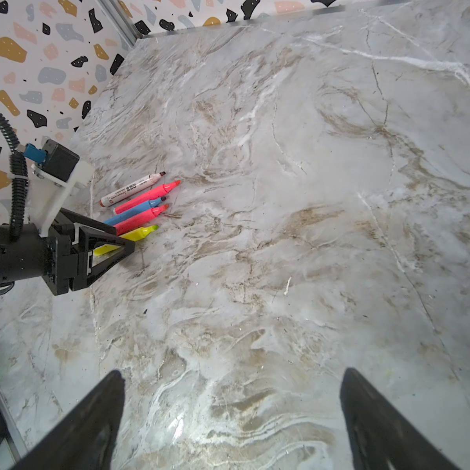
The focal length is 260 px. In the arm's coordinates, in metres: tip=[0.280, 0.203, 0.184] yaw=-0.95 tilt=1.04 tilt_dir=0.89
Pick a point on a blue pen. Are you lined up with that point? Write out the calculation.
Blue pen: at (148, 204)
Spot straight below the gripper: (311, 388)
Gap right in the picture ≈ -0.201 m
Gap up in the picture ≈ 0.226 m
Picture right, in the arm's axes = (cos(yaw), sin(yaw)) = (cos(-0.95), sin(-0.95)) = (0.582, -0.813)
Picture up, in the arm's axes = (-sin(yaw), cos(yaw)) = (0.813, 0.582)
Move = gap right × picture right + gap up × picture up = -0.201 × (0.582, -0.813) + 0.226 × (0.813, 0.582) = (0.067, 0.295) m
New position = tip + move = (0.280, 0.203) + (0.067, 0.295) = (0.347, 0.498) m
Distance to move = √(0.067² + 0.295²) = 0.303 m
Lined up (within 0.02 m)? 0.303 ≥ 0.02, so no
